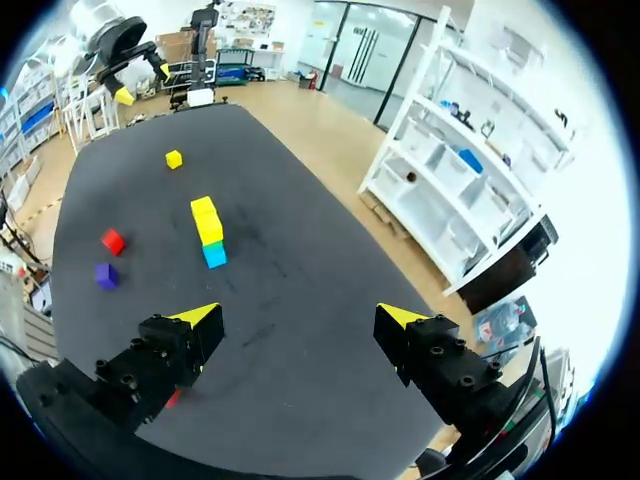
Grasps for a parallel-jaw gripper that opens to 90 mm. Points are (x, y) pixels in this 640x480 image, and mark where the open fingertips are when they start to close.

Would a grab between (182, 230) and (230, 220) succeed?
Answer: Yes

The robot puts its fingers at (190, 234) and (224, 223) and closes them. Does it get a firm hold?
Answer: Yes

